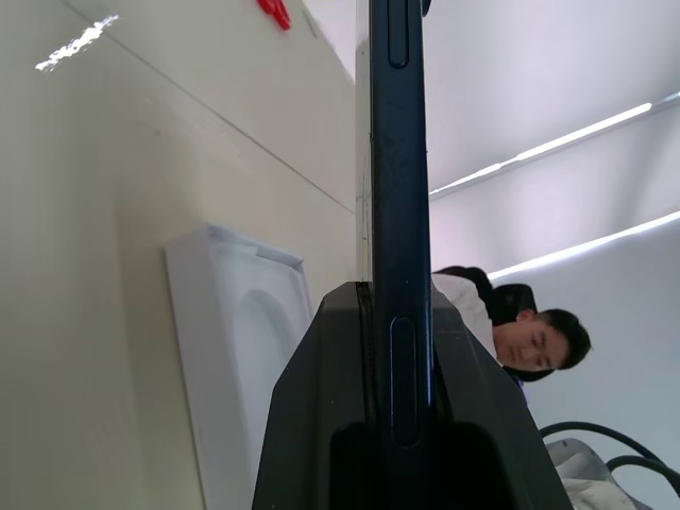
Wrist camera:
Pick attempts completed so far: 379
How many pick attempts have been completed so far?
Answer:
So far, 379 pick attempts have been completed.
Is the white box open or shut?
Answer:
The white box is open.
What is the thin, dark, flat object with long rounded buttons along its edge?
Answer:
It looks like a phone seen from its side.
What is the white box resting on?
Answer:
The white box is resting on a pale, shiny table.
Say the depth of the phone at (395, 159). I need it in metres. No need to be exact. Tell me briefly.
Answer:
0.07 m, roughly.
